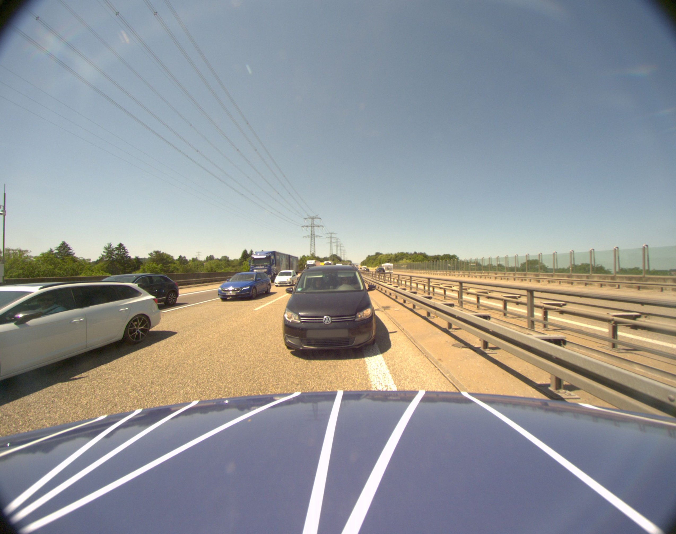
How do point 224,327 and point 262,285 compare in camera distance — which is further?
point 262,285

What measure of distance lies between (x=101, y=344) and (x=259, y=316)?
4499 mm

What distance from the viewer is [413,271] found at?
78093 mm

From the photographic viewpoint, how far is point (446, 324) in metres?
4.59

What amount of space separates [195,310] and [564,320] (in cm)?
1231

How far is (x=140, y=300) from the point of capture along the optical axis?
18.8ft

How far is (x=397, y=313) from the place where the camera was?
8.14 meters

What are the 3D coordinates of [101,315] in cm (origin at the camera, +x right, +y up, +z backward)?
(-450, -91, -463)

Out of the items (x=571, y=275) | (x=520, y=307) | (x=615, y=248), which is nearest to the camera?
(x=520, y=307)

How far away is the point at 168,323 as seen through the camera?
8051mm

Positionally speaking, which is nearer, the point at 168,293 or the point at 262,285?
the point at 168,293

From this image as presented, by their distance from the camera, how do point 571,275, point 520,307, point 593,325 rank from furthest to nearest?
point 571,275 → point 520,307 → point 593,325

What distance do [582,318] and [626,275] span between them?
969 inches

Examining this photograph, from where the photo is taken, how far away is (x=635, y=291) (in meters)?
18.3

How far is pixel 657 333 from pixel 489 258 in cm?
4110

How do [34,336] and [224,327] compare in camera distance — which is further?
[224,327]

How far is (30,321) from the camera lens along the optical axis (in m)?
4.03

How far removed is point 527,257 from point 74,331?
3946cm

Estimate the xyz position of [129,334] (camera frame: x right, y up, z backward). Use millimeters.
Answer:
(-4427, -1424, -5149)

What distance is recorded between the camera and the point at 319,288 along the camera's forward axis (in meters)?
6.15

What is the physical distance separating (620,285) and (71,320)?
31.3m

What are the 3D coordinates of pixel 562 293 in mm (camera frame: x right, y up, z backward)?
(16218, -1886, -17298)

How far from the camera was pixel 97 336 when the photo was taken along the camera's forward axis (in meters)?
4.46
